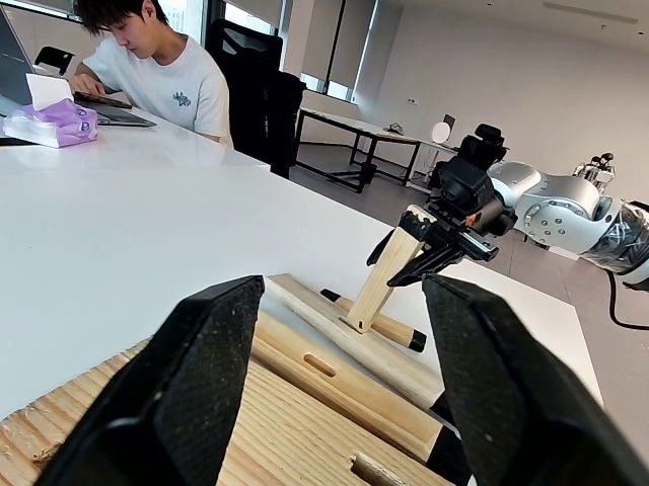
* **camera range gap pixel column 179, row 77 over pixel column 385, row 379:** 69.3 cm
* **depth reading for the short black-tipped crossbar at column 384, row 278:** 29.3 cm
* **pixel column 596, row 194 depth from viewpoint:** 28.8 cm
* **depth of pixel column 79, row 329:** 25.7 cm
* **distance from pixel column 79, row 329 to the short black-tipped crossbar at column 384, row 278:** 26.7 cm
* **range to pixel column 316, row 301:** 33.4 cm
